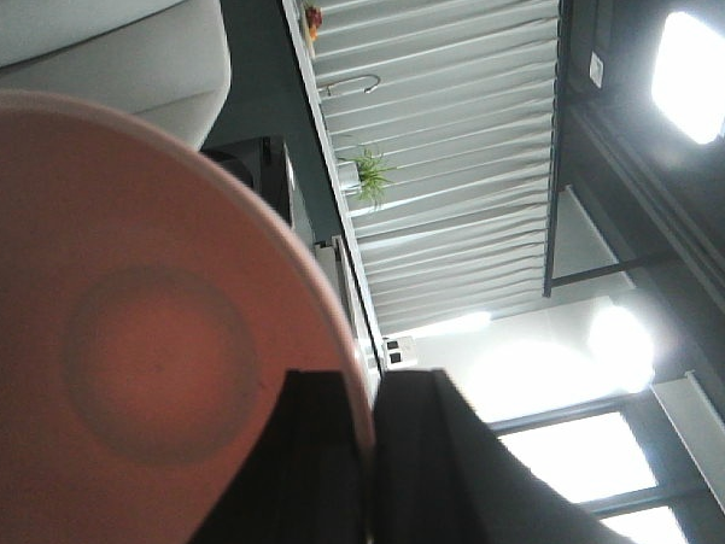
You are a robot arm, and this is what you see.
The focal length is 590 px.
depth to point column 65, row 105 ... 4.9in
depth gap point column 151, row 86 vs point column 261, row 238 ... 33.7in
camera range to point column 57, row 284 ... 6.5in
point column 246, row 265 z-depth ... 5.9in
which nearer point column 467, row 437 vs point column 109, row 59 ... point column 467, row 437
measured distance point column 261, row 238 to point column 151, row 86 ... 38.1in
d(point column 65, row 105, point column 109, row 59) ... 37.3in
